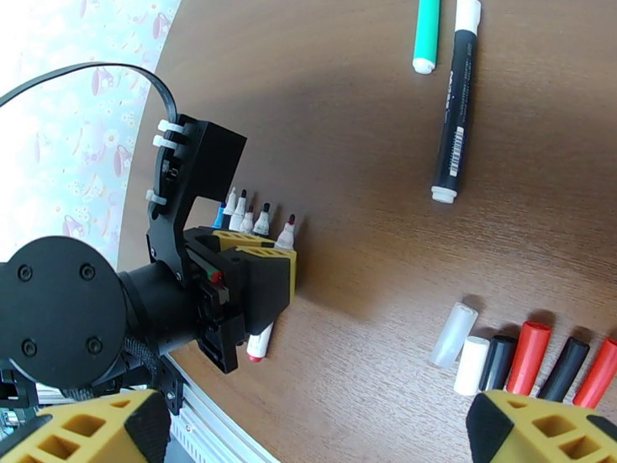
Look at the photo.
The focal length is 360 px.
<question>closer to the fingertips — the red cap at (535, 334) or the white cap at (467, 7)?</question>
<answer>The red cap.</answer>
<question>Going by the picture alone, is the white cap at (467, 7) up or down from the pen cap at (461, 320)? One word.</question>
<answer>Up.</answer>
<question>In this wrist photo, which way must the pen cap at (461, 320) be shifted sideways to sit at the horizontal centre?</question>
<answer>Left.</answer>
